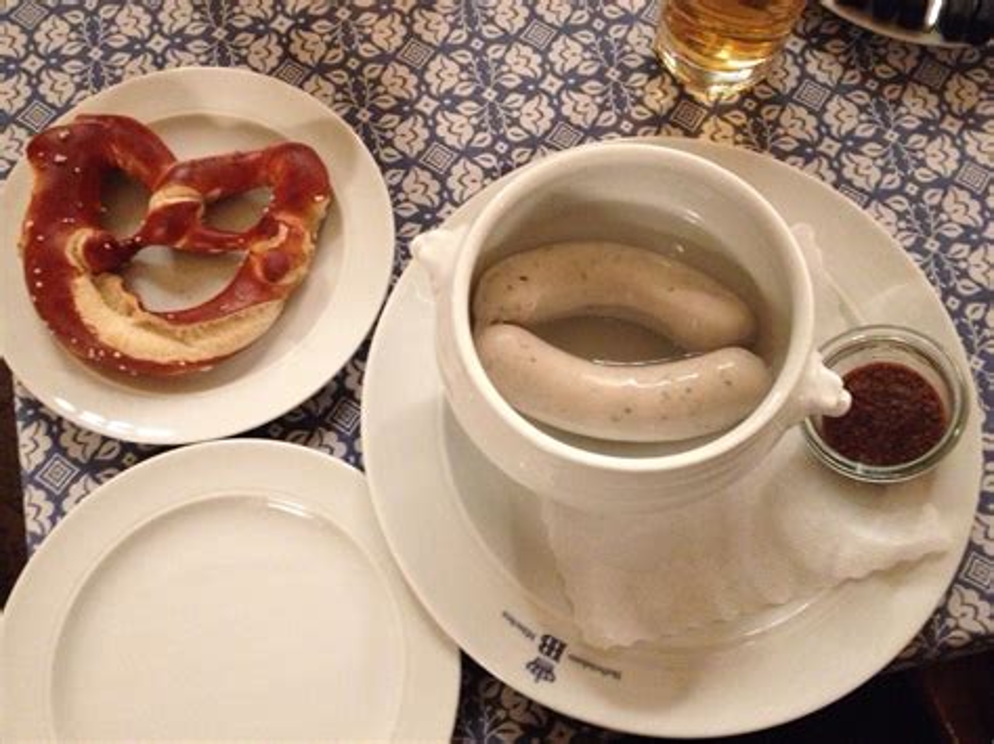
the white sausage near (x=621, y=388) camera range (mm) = 744
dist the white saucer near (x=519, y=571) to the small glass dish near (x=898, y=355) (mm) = 214
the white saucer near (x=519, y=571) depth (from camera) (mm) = 795
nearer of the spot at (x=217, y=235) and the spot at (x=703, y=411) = spot at (x=703, y=411)
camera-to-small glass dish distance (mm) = 829
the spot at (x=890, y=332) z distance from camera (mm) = 824
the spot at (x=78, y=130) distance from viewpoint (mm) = 898
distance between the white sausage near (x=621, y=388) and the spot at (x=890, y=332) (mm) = 160
